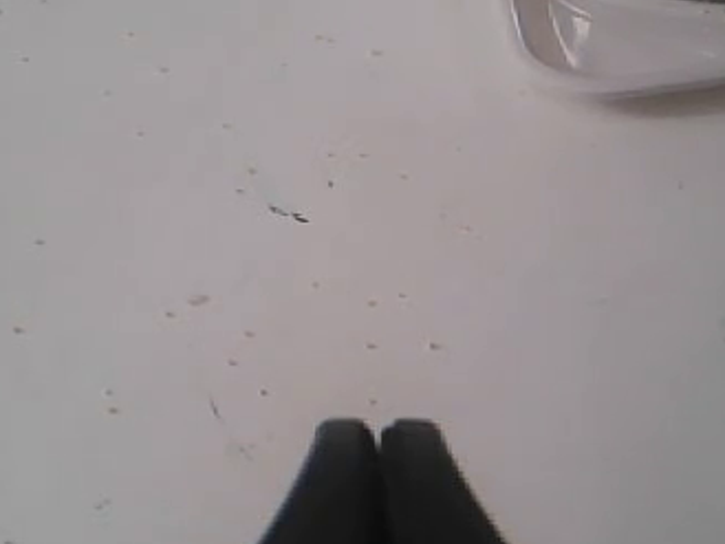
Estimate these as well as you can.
What is the distance between the camera and the tray at pixel (715, 40)? 0.343 meters
Assess if the spot at pixel (521, 106) is at a larger distance from the camera than the spot at pixel (657, 305). Answer yes or no. yes
depth from camera for the spot at pixel (49, 452) 0.278 meters
Tell me how far into the scene the spot at pixel (230, 525) sits, measured from the camera. 0.256 meters
